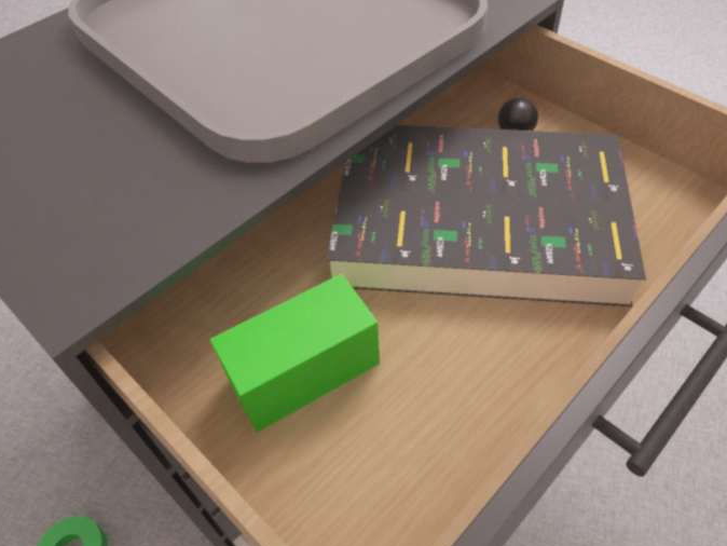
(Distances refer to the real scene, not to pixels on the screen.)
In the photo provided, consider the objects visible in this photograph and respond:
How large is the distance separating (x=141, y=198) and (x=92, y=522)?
47.5 centimetres

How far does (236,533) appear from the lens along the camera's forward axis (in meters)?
0.607

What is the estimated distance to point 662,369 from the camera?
0.809 metres

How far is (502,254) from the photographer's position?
0.429m

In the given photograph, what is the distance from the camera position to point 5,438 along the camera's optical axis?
79.9 centimetres

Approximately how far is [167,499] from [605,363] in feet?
1.918

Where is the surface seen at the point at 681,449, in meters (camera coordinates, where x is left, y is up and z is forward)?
(-0.378, -0.209, 0.744)

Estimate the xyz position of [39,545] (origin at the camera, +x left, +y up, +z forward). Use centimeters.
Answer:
(35.1, -29.5, 69.9)

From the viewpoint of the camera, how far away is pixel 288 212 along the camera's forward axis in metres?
0.507

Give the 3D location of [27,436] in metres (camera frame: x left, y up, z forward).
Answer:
(0.415, -0.202, 0.799)

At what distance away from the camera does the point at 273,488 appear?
37.2 centimetres

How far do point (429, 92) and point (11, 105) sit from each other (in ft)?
0.995

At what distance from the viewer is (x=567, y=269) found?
418 millimetres

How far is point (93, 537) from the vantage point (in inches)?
27.59

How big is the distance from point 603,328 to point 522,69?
0.270 meters

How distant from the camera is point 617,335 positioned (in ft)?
1.158
